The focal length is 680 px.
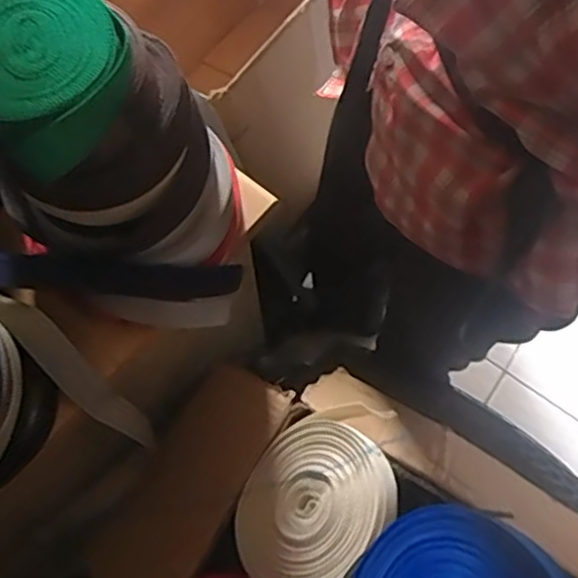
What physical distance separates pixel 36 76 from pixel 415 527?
39.5 cm

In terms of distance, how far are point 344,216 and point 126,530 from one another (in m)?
0.57

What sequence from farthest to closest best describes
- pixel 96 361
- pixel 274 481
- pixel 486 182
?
pixel 274 481 > pixel 96 361 > pixel 486 182

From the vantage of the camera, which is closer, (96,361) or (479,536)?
(479,536)

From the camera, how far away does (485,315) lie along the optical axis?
1.01 metres

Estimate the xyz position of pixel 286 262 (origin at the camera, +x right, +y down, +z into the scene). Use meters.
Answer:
(-0.002, -0.047, 1.063)

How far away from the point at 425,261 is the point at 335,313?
208mm

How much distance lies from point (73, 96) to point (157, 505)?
47.3 cm

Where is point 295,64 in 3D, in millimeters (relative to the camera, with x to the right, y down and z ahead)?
(8, -276, 801)

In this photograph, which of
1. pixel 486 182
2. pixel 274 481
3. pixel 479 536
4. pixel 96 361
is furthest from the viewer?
pixel 274 481

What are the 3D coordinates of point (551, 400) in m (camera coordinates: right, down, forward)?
(0.540, 0.221, 1.403)

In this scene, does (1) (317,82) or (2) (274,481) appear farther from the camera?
(1) (317,82)

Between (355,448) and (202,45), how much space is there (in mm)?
784

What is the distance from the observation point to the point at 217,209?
511 mm

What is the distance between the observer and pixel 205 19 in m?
1.11

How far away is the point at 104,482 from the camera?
0.73 meters

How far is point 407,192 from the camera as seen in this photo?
467mm

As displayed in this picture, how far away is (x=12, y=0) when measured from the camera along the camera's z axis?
1.217ft

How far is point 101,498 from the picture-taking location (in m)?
0.72

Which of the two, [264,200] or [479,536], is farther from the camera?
[264,200]

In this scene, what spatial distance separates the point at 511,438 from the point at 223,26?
812 mm

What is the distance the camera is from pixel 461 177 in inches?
16.14

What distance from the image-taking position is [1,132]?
348 millimetres
